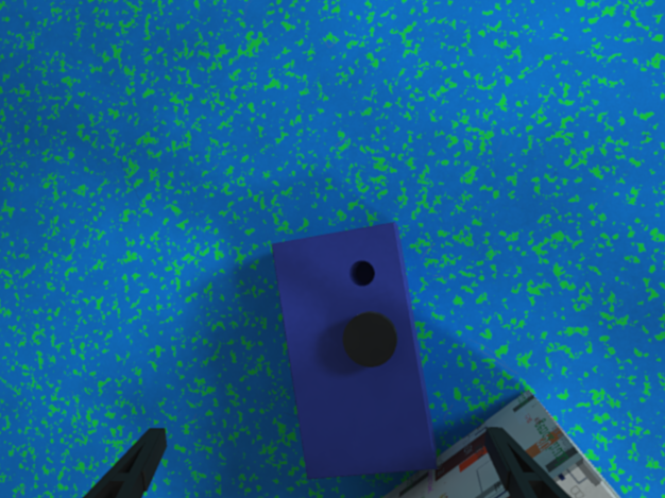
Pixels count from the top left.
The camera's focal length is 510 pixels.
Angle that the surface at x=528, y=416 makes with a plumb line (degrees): 0°
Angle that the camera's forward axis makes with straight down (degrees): 10°
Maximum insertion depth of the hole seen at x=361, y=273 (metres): 0.019 metres
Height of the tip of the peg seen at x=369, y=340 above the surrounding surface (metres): 0.007 metres
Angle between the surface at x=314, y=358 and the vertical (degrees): 90°
